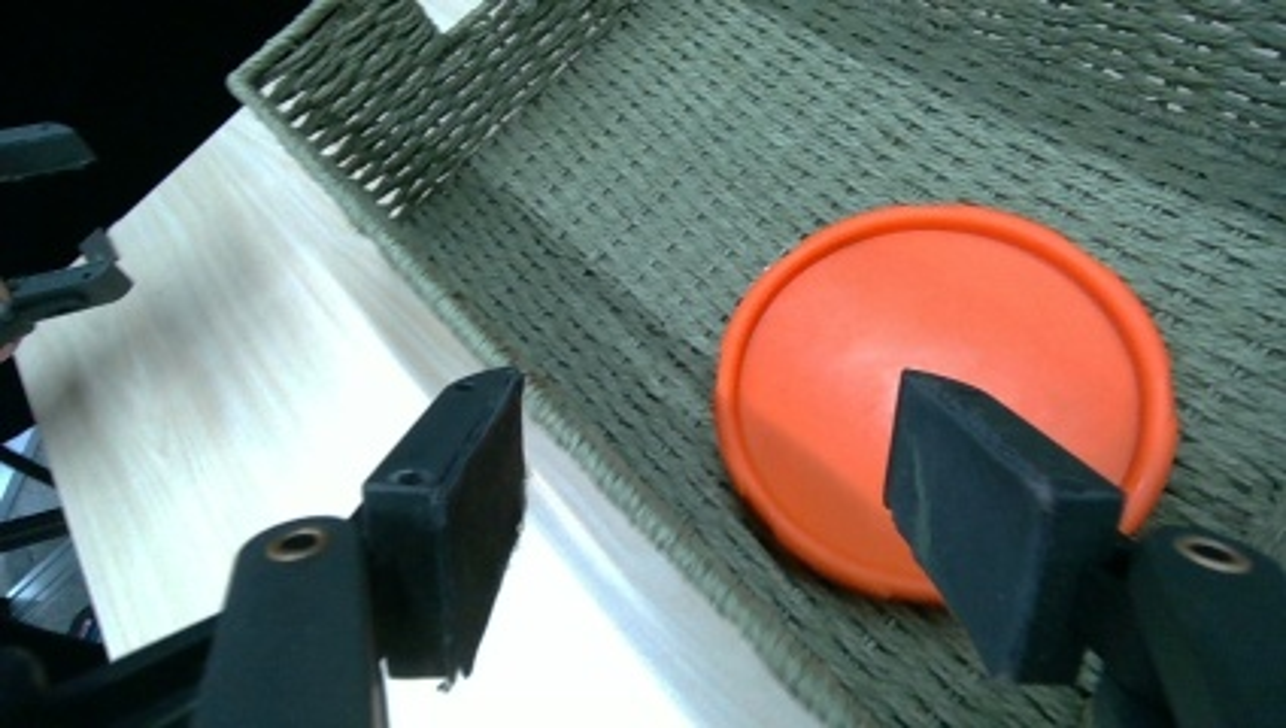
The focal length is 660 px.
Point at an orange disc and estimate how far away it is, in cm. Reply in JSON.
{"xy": [953, 292], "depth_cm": 24.4}
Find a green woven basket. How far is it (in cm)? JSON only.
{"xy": [583, 153], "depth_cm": 35.6}
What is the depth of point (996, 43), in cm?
29.4
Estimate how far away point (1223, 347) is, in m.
0.226
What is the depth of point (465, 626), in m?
0.075
